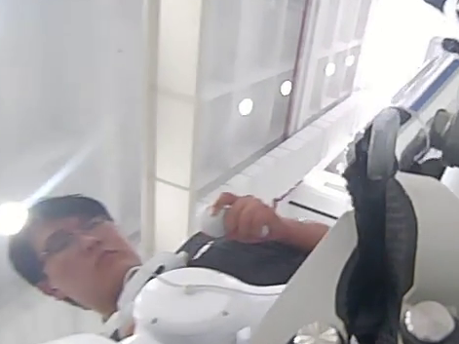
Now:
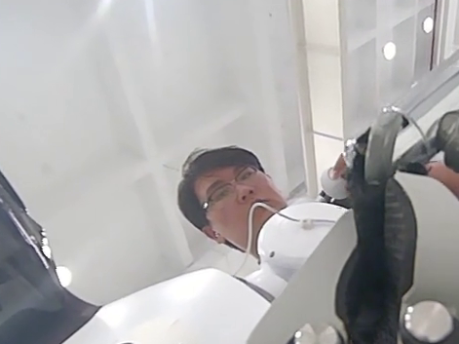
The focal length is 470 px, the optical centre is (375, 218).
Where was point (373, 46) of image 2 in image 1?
[229, 99]
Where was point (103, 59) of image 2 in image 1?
out of view
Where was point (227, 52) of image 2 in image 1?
[67, 81]
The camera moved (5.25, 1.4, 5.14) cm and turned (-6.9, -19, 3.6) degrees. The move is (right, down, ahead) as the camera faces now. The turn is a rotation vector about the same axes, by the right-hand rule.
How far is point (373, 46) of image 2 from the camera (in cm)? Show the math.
In image 1: (229, 99)
Lens distortion: small
Corrected for the turn = (229, 99) rotated by (6.9, 19, -3.6) degrees = (378, 48)
Disparity in x = 378 − 373 = 5 px, too small to triangulate
Estimated depth ≈ 578.7 cm
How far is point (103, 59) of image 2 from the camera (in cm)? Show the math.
In image 1: out of view, so can't triangulate
Estimated depth ≈ 349.8 cm
